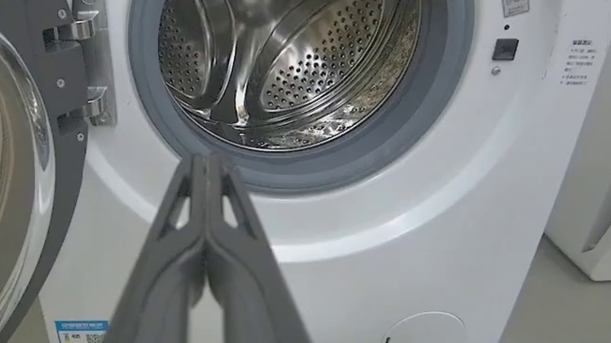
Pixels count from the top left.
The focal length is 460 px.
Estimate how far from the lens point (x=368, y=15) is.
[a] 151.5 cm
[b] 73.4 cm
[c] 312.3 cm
b
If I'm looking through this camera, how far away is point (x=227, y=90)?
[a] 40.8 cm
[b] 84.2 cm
b
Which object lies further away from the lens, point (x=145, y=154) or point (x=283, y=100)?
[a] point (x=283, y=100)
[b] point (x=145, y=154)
a
